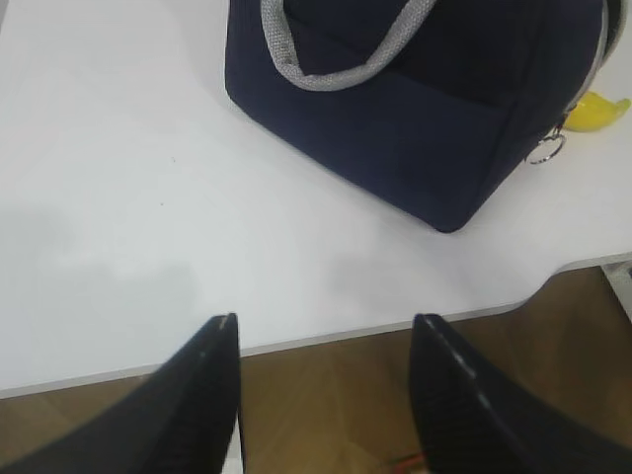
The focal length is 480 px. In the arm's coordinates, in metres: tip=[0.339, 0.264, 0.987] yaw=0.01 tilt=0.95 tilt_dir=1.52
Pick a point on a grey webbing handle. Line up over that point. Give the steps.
Grey webbing handle: at (279, 39)
Spot straight below the gripper: (291, 456)
Offset right in the picture ≈ -0.021 m
Offset up in the picture ≈ 0.211 m
Picture right, in the arm's axes = (cos(yaw), sin(yaw)) = (cos(0.01), sin(0.01)) = (1.000, 0.010)
Picture up, in the arm's axes = (-sin(yaw), cos(yaw)) = (-0.010, 1.000)
Move = offset right · picture right + offset up · picture up = -0.021 · (1.000, 0.010) + 0.211 · (-0.010, 1.000) = (-0.023, 0.211) m
Goal = tip + move = (0.339, 0.264) + (-0.023, 0.211) = (0.316, 0.475) m
Length of the move = √((-0.023)² + 0.211²) = 0.212 m
Lined up before the move (within 0.02 m)? 0.212 ≥ 0.02, so no
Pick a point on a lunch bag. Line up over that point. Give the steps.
Lunch bag: at (420, 99)
Spot straight below the gripper: (291, 456)
Offset right in the picture ≈ 0.064 m
Offset up in the picture ≈ 0.178 m
Picture right, in the arm's axes = (cos(yaw), sin(yaw)) = (cos(0.01), sin(0.01)) = (1.000, 0.010)
Picture up, in the arm's axes = (-sin(yaw), cos(yaw)) = (-0.010, 1.000)
Move = offset right · picture right + offset up · picture up = 0.064 · (1.000, 0.010) + 0.178 · (-0.010, 1.000) = (0.062, 0.179) m
Goal = tip + move = (0.339, 0.264) + (0.062, 0.179) = (0.401, 0.443) m
Length of the move = √(0.062² + 0.179²) = 0.189 m
Lined up before the move (within 0.02 m)? 0.189 ≥ 0.02, so no
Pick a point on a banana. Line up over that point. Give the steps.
Banana: at (595, 113)
Spot straight below the gripper: (291, 456)
Offset right in the picture ≈ 0.242 m
Offset up in the picture ≈ 0.262 m
Picture right, in the arm's axes = (cos(yaw), sin(yaw)) = (cos(0.01), sin(0.01)) = (1.000, 0.010)
Picture up, in the arm's axes = (-sin(yaw), cos(yaw)) = (-0.010, 1.000)
Move = offset right · picture right + offset up · picture up = 0.242 · (1.000, 0.010) + 0.262 · (-0.010, 1.000) = (0.239, 0.264) m
Goal = tip + move = (0.339, 0.264) + (0.239, 0.264) = (0.578, 0.528) m
Length of the move = √(0.239² + 0.264²) = 0.356 m
Lined up before the move (within 0.02 m)? 0.356 ≥ 0.02, so no
